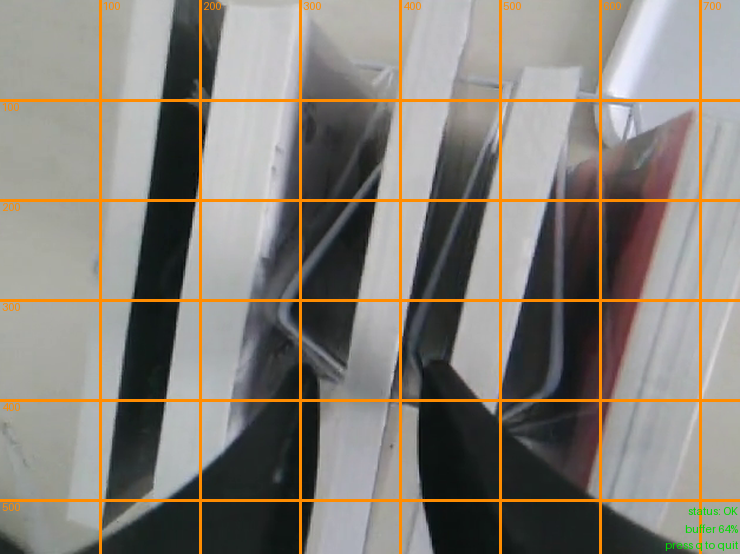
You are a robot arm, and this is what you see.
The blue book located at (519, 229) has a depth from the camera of 12.3 cm.
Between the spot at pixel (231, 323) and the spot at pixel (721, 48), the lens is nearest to the spot at pixel (231, 323).
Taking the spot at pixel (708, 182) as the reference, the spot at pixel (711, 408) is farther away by 20.2 cm.
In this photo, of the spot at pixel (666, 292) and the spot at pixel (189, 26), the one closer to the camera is the spot at pixel (666, 292).
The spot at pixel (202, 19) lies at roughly 14.7 cm from the camera.
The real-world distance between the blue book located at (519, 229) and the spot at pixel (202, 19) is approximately 9.6 cm.
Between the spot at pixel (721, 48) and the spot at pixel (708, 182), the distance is 23.4 cm.
